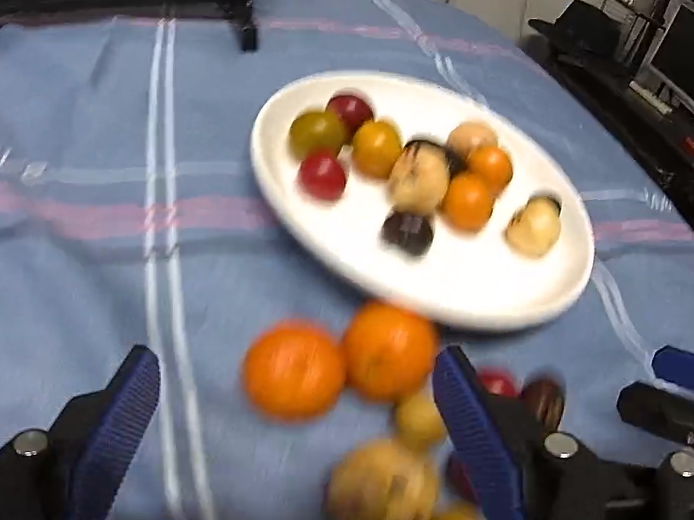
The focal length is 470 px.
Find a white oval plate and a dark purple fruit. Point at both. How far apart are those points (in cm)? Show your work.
White oval plate: pixel (473, 283), depth ≈ 27.7 cm
Dark purple fruit: pixel (409, 231), depth ≈ 26.8 cm
Offset across the image ≈ 5.6 cm
Depth offset = 27.7 - 26.8 = 0.9 cm
Straight-line distance = √(offset across the image² + depth offset²) = √(5.6² + 0.9²) = 5.7 cm
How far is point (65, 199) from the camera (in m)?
0.266
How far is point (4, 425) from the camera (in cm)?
16.5
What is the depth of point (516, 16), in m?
1.225
